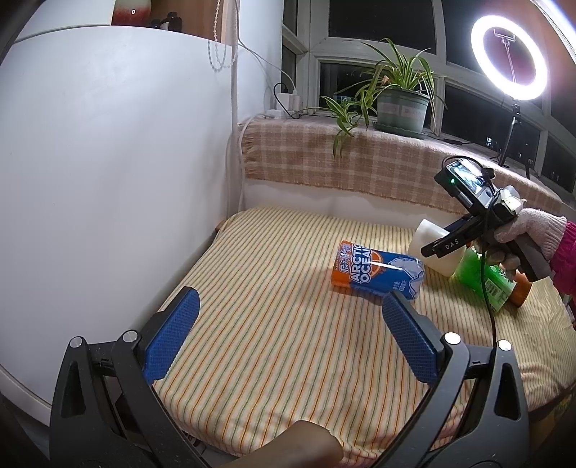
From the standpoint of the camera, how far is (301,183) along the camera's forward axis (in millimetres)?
488

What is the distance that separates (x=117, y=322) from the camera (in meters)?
0.234

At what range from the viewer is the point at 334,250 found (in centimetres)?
38.3

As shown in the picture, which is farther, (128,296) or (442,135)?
(442,135)

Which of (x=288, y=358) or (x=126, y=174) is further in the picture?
(x=126, y=174)

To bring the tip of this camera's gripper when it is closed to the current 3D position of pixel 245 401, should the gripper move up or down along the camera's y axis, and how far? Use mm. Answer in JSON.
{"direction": "down", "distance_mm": 134}

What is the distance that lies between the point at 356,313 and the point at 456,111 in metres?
1.221

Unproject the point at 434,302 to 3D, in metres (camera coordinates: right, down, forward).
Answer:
(0.222, 0.113, 0.271)

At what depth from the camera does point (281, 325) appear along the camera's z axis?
25.0 centimetres

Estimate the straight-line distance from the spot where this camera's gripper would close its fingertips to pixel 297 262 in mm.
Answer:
226

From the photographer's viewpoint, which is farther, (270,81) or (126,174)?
(270,81)

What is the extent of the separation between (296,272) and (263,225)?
0.510 feet

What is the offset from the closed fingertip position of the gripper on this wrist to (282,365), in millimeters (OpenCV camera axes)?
(-7, 111, 73)

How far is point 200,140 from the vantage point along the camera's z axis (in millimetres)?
373

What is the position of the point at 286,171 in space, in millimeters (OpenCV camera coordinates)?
(-6, -124, 483)

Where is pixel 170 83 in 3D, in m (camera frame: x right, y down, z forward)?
(-0.185, -0.226, 0.256)

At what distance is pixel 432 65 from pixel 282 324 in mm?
1276

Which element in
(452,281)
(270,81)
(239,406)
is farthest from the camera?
(270,81)

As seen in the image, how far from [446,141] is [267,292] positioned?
27.89 inches

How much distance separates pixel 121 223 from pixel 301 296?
270mm

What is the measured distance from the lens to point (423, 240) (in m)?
0.326

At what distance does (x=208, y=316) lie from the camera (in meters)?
0.254

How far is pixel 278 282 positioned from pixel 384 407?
223 millimetres

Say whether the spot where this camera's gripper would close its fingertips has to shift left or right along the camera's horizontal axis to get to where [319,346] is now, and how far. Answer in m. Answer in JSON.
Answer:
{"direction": "right", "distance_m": 0.035}

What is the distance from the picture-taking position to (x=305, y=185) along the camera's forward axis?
490 mm

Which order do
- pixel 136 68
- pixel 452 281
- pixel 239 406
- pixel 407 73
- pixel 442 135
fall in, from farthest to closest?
pixel 442 135 → pixel 407 73 → pixel 452 281 → pixel 136 68 → pixel 239 406

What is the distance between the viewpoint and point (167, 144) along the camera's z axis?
297 mm
